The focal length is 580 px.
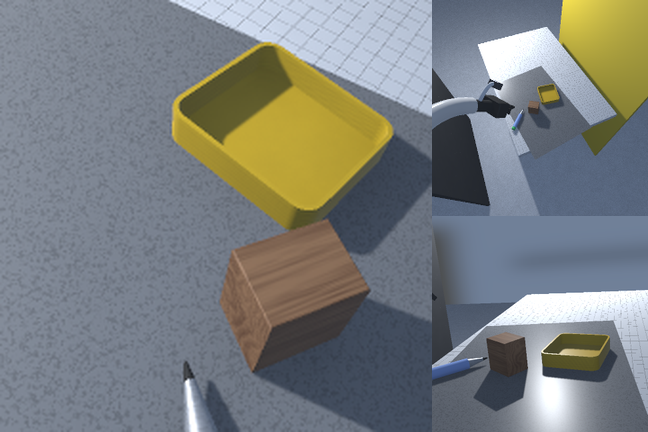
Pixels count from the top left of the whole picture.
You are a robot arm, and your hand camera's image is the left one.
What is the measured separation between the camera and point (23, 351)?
11.27 inches

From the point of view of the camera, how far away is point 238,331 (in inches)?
11.42

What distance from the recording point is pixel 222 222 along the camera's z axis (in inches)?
13.25

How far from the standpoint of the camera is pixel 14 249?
316 mm

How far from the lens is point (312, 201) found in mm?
347

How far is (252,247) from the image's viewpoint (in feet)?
0.863
